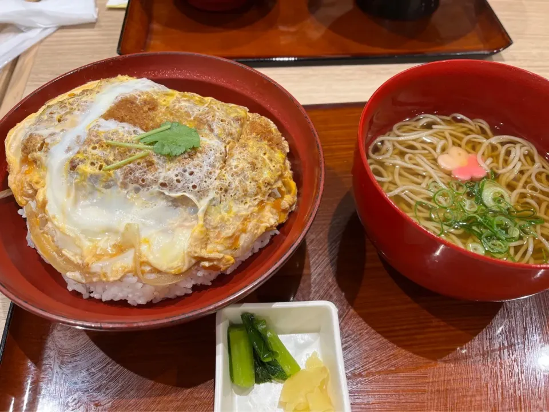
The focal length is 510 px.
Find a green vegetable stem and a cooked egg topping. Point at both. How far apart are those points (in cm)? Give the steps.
Green vegetable stem: at (160, 142), depth ~ 25.9 cm
Cooked egg topping: at (147, 188), depth ~ 25.4 cm
Offset across the image ~ 2.4 cm
Depth offset = 25.9 - 25.4 = 0.5 cm
Straight-line distance = sqrt(offset across the image**2 + depth offset**2) = sqrt(2.4**2 + 0.5**2) = 2.5 cm
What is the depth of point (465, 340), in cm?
26.9
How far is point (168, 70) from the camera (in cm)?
31.8
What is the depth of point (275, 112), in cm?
30.4
